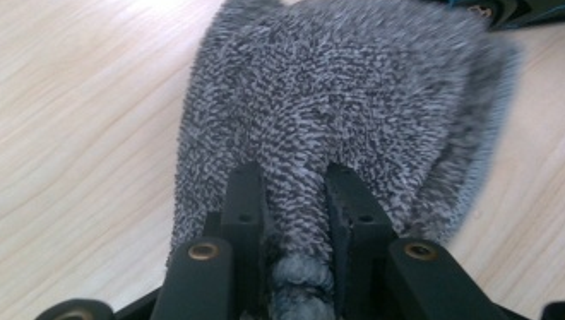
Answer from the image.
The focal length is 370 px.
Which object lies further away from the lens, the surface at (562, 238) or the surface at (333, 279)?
The surface at (562, 238)

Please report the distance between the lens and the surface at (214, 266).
6.5 cm

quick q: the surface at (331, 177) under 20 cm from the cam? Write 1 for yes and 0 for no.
1

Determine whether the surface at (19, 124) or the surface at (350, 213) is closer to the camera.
The surface at (350, 213)

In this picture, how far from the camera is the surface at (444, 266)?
6.7 cm

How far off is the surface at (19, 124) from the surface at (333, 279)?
17.0 cm

